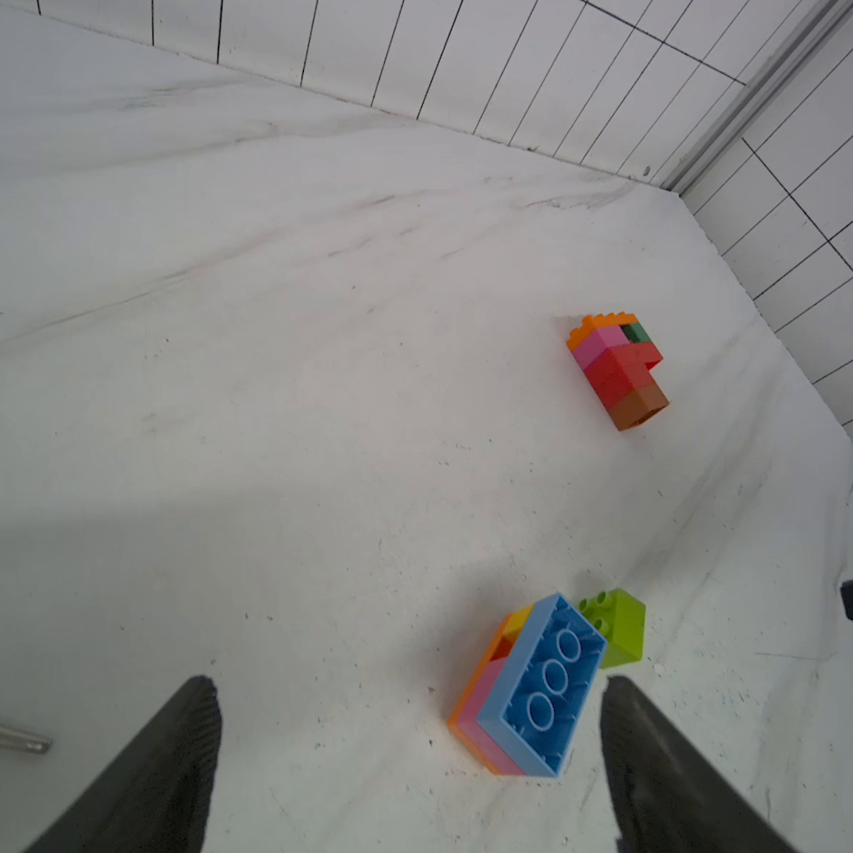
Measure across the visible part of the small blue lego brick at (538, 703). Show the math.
Actual span ≈ 6.8 cm
Endpoints: (511, 758), (584, 617)
Apparent span = √((584 - 511)² + (758 - 617)²) = 159 px
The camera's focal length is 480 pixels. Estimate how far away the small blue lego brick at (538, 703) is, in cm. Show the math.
Depth = focal length · actual span / apparent span = 480 · 6.8 / 159 = 20.5 cm
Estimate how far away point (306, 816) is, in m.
0.19
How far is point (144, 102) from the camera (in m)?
0.34
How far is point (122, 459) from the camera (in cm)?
22.5
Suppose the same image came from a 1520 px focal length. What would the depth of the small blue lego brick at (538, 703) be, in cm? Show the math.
Depth = focal length · actual span / apparent span = 1520 · 6.8 / 159 = 65.0 cm
